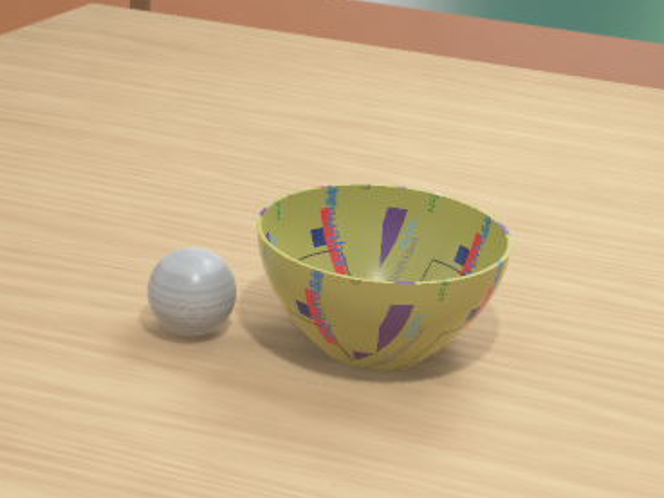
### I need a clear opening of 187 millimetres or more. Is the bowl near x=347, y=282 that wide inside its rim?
No

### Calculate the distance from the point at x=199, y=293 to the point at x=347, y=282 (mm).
92 millimetres

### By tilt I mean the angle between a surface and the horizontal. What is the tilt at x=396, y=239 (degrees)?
65°

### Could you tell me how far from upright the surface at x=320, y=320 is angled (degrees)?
27°

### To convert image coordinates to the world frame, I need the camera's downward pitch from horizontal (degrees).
23°

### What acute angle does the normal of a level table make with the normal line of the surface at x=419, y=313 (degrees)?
74°

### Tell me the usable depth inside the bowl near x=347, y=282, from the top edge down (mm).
65 millimetres

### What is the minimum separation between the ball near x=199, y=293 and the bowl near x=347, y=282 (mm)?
19 millimetres

